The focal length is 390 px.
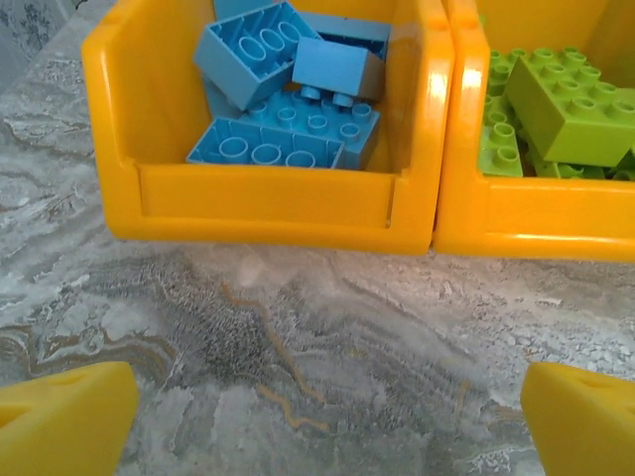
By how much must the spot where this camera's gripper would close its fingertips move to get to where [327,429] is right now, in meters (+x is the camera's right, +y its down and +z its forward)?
(0.001, 0.030, 0.038)

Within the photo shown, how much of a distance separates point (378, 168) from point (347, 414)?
0.364 feet

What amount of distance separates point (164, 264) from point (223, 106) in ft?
0.288

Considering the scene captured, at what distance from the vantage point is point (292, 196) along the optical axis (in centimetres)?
13.8

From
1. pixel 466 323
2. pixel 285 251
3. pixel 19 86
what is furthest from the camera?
pixel 19 86

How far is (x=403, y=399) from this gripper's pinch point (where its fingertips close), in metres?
0.056

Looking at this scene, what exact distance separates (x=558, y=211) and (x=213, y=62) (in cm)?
15.3

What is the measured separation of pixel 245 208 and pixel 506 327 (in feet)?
0.361

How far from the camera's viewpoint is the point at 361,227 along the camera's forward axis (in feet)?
0.453

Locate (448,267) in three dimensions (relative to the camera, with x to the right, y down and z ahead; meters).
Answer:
(0.054, 0.012, 0.167)

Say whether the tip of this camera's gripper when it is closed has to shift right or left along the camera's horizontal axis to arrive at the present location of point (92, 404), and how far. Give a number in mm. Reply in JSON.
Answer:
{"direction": "left", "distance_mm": 48}

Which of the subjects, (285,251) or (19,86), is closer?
(285,251)

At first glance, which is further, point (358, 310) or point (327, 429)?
point (358, 310)

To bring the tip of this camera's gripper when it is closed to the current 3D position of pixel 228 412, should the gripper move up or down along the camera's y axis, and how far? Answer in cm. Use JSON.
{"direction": "down", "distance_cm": 2.5}

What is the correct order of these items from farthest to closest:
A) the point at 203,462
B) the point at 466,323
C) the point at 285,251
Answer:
the point at 285,251
the point at 466,323
the point at 203,462

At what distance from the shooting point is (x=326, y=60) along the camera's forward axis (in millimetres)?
168

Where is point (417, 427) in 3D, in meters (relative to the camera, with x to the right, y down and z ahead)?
(0.032, 0.064, 0.131)

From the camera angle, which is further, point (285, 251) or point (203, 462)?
point (285, 251)

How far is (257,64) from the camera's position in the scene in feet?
0.570

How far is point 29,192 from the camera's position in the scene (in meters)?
0.195

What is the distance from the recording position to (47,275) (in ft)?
0.549

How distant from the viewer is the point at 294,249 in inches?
6.83

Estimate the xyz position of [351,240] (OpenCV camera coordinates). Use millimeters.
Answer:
(11, 1, 140)

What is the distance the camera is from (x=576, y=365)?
0.467 ft

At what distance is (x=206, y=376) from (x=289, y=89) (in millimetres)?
138

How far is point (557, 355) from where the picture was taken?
0.474ft
